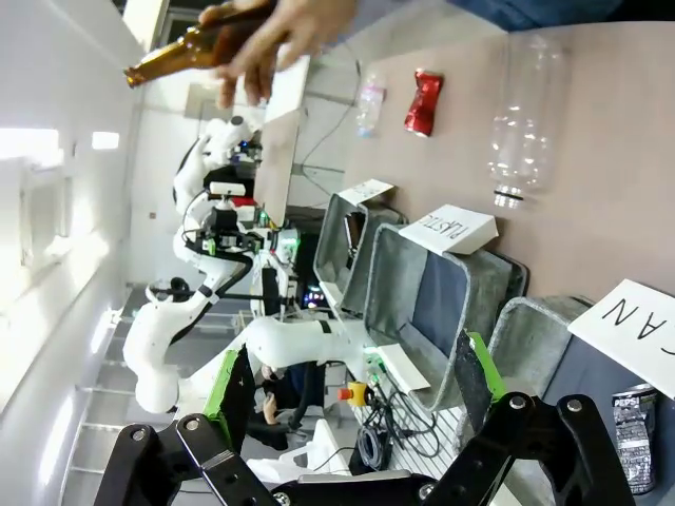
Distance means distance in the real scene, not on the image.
distance between pixel column 357, row 485 and pixel column 50, row 210: 3338 mm
depth reading for pixel column 477, row 241: 508 mm
farther from camera (pixel column 295, row 218 vs pixel column 446, row 127): Pixel column 295, row 218
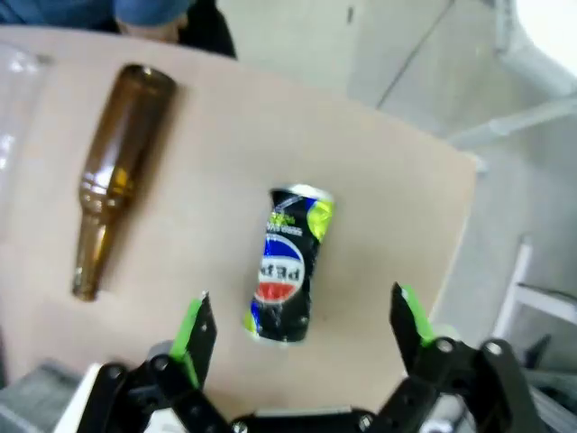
distance between pixel column 169, row 78 and pixel column 108, row 64: 97 mm
depth reading for pixel column 108, row 64: 259 mm
farther from camera (pixel column 275, row 297 vs pixel column 327, row 124): Pixel column 327, row 124
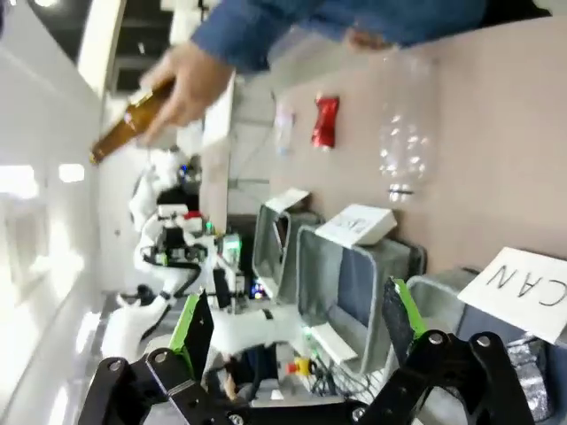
distance between pixel column 19, row 112 and pixel column 462, row 176: 3194 mm
depth reading for pixel column 139, row 397: 91 mm
farther from camera (pixel column 40, row 389 vs pixel column 154, row 46): Pixel column 154, row 46
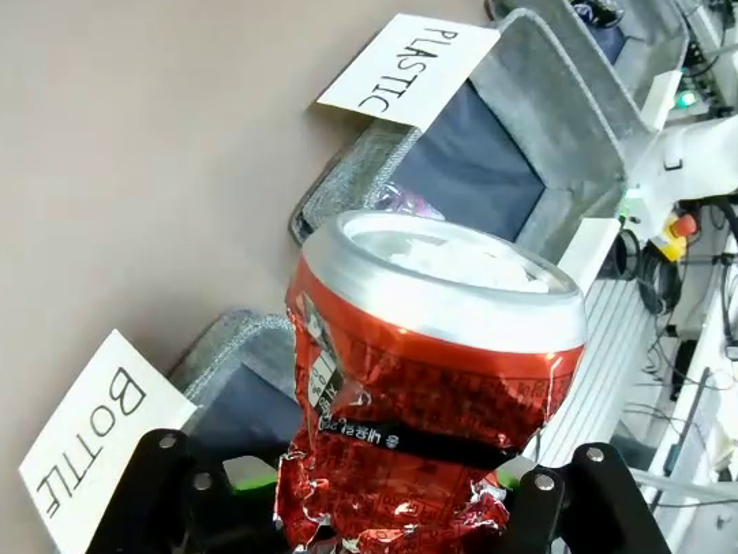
distance between pixel column 272, row 176 and pixel column 583, row 154: 262 mm
depth reading for pixel column 272, row 176: 324 mm
farther from camera (pixel column 495, row 445 vs pixel column 583, row 154): Pixel column 583, row 154
